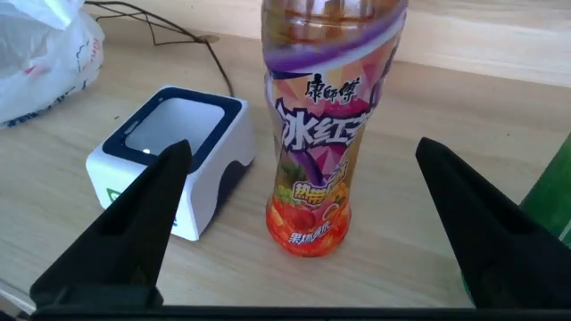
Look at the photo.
So how far away from us is the scanner at x=174, y=160 in this picture in inches? It's roughly 4.2 inches from the lens.
So how far away from us is the tea bottle at x=330, y=134 in this picture in inches? It's roughly 5.3 inches from the lens.
So how far away from us is pixel x=471, y=148 in this picture in inches? It's roughly 12.0 inches from the lens.
So how far away from us is pixel x=188, y=281 in this picture in inches? It's roughly 8.1 inches from the lens.
So how far away from us is pixel x=199, y=264 in this picture in inches? It's roughly 8.4 inches from the lens.
So how far away from us is pixel x=439, y=173 in this picture in inches? It's roughly 4.2 inches from the lens.
